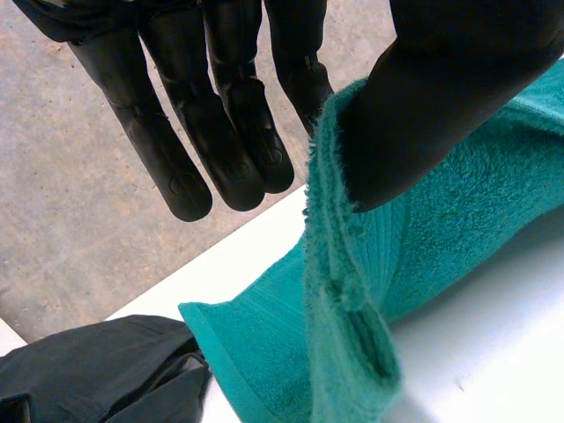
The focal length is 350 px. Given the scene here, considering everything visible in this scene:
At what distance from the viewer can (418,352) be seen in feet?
0.70

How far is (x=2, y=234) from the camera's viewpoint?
54.2 centimetres

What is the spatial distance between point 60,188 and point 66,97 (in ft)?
0.47

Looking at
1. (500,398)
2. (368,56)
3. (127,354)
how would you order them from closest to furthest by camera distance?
(500,398) < (127,354) < (368,56)

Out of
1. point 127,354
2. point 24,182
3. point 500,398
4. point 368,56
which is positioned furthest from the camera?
point 368,56

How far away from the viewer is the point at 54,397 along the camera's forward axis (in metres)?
0.27

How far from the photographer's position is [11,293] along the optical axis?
1.835ft

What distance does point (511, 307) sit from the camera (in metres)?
0.21

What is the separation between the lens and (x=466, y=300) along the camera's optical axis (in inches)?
8.98

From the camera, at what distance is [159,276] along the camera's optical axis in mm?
636

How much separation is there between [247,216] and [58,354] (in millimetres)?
391

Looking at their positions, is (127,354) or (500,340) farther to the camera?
(127,354)

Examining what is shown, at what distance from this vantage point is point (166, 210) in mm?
622

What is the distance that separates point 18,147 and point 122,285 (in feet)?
0.91

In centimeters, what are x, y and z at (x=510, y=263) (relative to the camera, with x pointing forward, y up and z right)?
(23.7, -3.4, 15.7)

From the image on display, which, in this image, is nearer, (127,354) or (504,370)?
(504,370)

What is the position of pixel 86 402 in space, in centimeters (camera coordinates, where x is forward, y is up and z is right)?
(25.8, -14.1, -14.7)

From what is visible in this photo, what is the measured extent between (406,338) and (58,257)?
57.4 centimetres

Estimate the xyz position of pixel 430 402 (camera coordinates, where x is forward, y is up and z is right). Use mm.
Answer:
(183, -100, 79)

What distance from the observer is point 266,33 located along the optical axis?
0.63 meters

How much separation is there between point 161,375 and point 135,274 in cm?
37.7

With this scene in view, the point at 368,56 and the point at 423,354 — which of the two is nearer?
the point at 423,354

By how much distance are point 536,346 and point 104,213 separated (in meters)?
0.60
